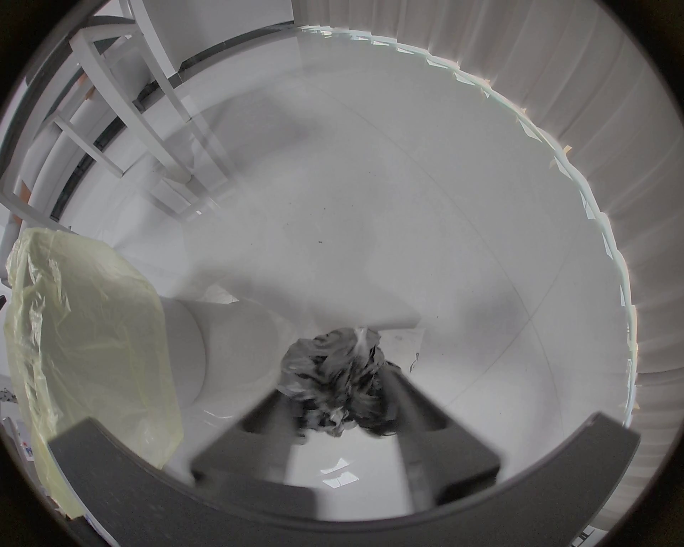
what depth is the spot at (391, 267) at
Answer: Looks like 24.8 cm.
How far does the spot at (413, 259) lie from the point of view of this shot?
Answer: Close to 25.0 cm.
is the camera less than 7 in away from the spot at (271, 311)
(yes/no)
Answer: no
